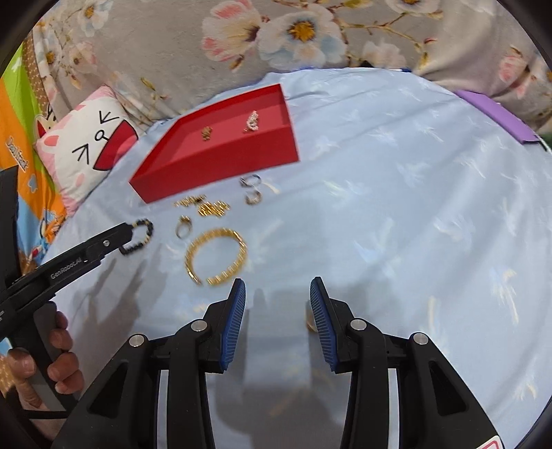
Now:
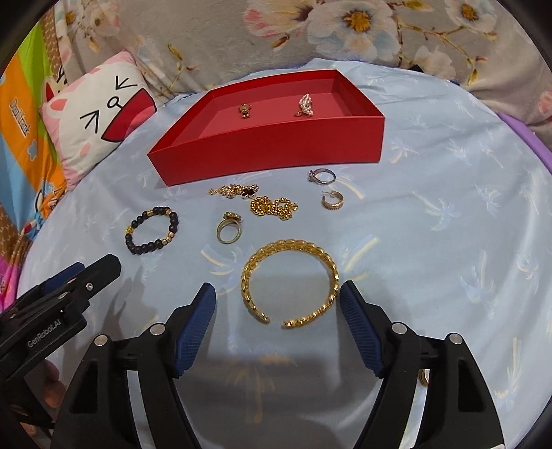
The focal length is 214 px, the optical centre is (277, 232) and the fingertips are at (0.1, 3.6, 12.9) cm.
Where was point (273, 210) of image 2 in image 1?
[212, 211]
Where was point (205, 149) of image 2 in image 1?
[172, 171]
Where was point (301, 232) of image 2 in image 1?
[228, 224]
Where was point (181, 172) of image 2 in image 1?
[156, 191]
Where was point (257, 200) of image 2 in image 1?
[202, 205]
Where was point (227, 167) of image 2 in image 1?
[189, 183]
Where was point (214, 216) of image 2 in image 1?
[175, 221]
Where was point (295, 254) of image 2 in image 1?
[222, 239]
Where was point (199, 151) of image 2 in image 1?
[168, 173]
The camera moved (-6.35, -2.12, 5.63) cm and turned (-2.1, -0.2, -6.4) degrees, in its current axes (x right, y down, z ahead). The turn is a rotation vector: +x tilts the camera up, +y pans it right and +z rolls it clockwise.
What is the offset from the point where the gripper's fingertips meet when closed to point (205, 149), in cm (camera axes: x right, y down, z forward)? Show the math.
In image 1: (172, 171)
Lens distortion: too large to triangulate
Depth ~ 18.6 cm
Right of the camera ~ -7.0 cm
Down from the camera ~ -8.0 cm
Offset = (right, down, depth) - fingertips = (-7.0, -8.0, 18.6) - (0.1, 3.6, 12.9) = (-7.1, -11.6, 5.7) cm
Would the fingertips close on that exact spot? no
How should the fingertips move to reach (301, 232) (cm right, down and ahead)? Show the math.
In image 1: (228, 224)
Lens distortion: small
Without the rotation = (228, 224) rotated by (2.1, 0.2, 6.4) degrees = (230, 211)
Shift in x = 230 - 301 = -71 px
Pixels from centre = 230 - 277 = -47 px
Depth = (focal length * move right - pixels from centre * move ahead) / shift = (214 * (-6.35) - (-47) * 5.63) / (-71) = (-1358.9 - (-264.61)) / (-71) = -1094.29 / (-71) = 15.4 cm
Right of the camera = (x - centre x) * depth / focal length = (301 - 277) * 15.4 / 214 = 1.7 cm
Down from the camera = (y - centre y) * depth / focal length = (232 - 232) * 15.4 / 214 = 0.0 cm
Offset = (right, down, depth) - fingertips = (1.7, 0.0, 15.4) - (0.1, 3.6, 12.9) = (1.6, -3.6, 2.5) cm
Would the fingertips close on that exact spot? no
